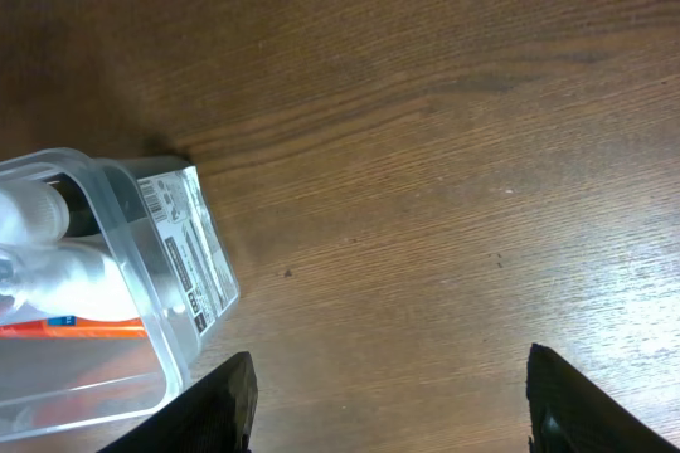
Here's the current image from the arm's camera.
range to the container at 83,398 from gripper tips: 24.8 cm
